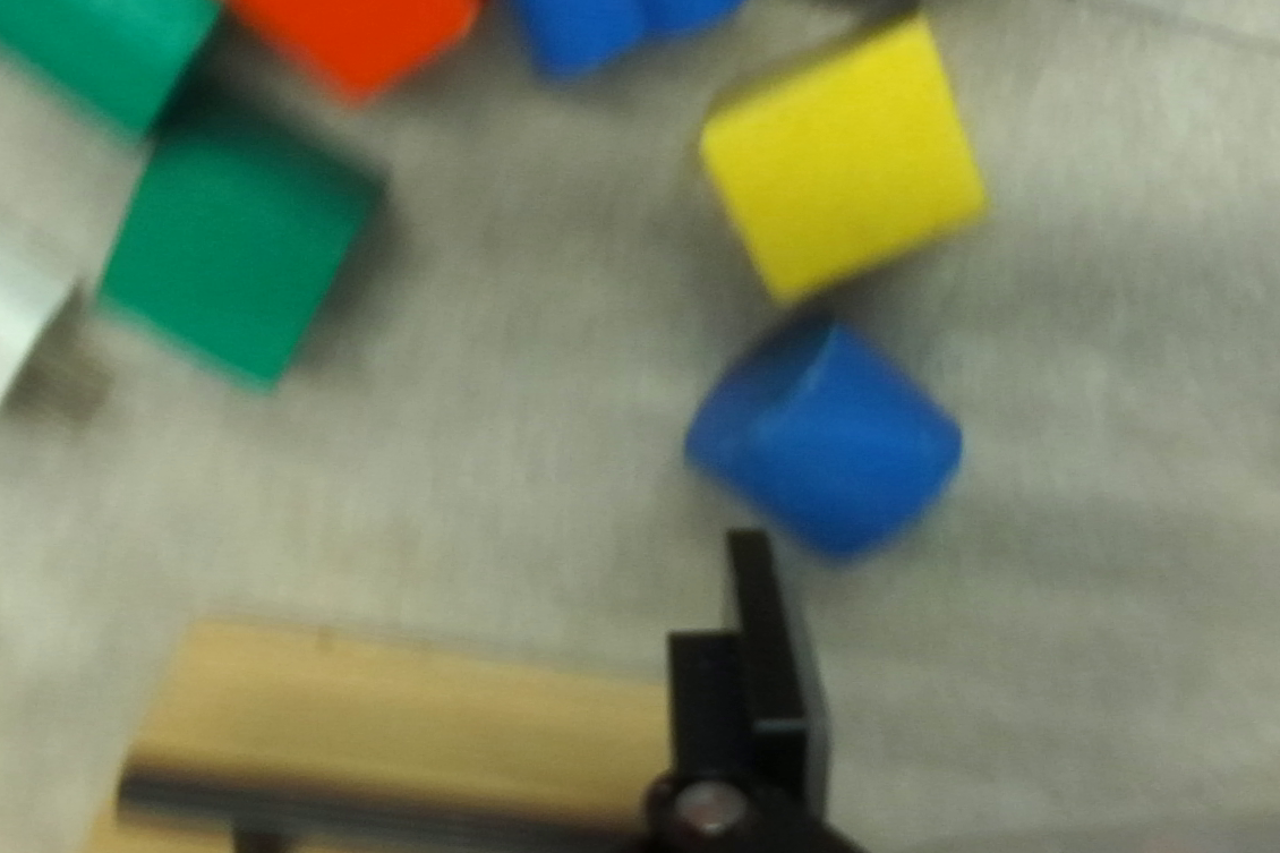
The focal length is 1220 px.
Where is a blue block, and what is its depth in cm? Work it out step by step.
Pixel: (826, 438)
Endpoints: (734, 367), (920, 514)
Size in the image = √((920 - 734)² + (514 - 367)²) = 237 px
Physical size ≈ 5.0 cm
Distance = focal length · physical size / size in the image = 1220 · 5.0 / 237 = 25.7 cm
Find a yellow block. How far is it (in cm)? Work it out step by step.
Pixel: (834, 145)
Endpoints: (729, 214), (956, 111)
Size in the image = √((956 - 729)² + (214 - 111)²) = 249 px
Physical size ≈ 4.1 cm
Distance = focal length · physical size / size in the image = 1220 · 4.1 / 249 = 20.1 cm
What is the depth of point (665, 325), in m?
0.266
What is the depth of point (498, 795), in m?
0.285
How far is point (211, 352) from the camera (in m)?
0.244
